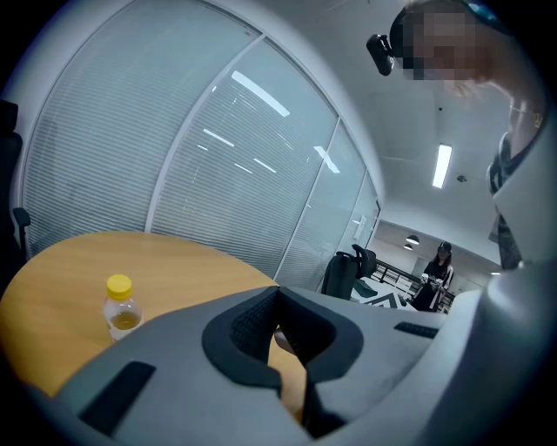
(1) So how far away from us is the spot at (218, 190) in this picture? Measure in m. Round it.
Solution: 0.79 m, roughly.
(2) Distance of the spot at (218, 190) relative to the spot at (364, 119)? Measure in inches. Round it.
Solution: It comes to 95 in.
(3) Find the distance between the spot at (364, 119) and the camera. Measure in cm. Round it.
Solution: Roughly 156 cm from the viewpoint.
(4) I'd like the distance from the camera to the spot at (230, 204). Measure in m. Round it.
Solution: Estimated at 0.86 m.
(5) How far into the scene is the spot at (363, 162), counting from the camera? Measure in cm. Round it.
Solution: Roughly 182 cm from the viewpoint.
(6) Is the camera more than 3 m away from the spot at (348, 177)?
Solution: no
